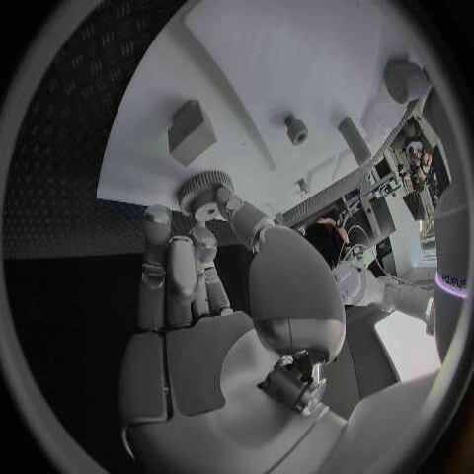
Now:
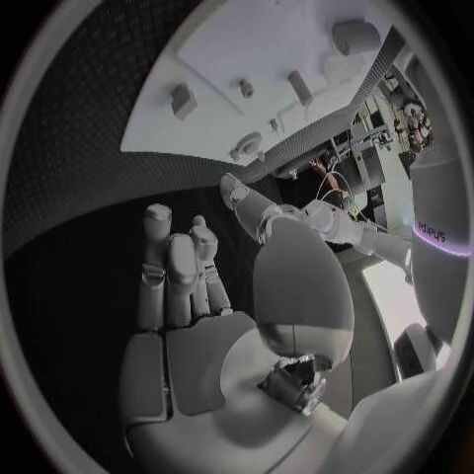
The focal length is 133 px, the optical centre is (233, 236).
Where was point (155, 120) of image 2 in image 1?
[145, 159]
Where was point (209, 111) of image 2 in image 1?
[231, 158]
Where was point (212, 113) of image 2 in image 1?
[235, 162]
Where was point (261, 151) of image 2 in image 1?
[279, 213]
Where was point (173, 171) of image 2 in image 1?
[175, 229]
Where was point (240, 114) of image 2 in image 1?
[270, 168]
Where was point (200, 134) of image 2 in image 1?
hidden
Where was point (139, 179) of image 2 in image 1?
[131, 233]
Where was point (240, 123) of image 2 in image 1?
[266, 181]
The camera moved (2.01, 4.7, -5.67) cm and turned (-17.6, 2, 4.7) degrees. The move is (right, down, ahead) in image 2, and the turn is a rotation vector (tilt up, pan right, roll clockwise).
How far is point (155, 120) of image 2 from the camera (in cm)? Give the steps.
Match in image 1: (145, 159)
Lens distortion: too large to triangulate
Depth ~ 11.5 cm
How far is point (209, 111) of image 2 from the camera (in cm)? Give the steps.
Match in image 1: (231, 158)
Lens distortion: too large to triangulate
Depth ~ 14.6 cm
